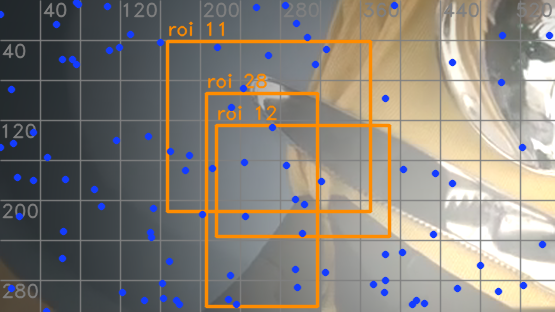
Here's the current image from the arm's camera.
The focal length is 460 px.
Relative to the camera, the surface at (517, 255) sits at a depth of 10.6 cm.
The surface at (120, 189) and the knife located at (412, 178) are 6.9 cm apart.
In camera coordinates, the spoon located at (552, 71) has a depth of 9.6 cm.
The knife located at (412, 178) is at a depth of 10.4 cm.
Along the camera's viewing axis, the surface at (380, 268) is 7.1 cm out.
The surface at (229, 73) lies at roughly 10.5 cm from the camera.
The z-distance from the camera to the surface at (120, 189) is 10.9 cm.
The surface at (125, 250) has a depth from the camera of 10.4 cm.
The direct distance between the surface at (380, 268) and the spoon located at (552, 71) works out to 6.1 cm.
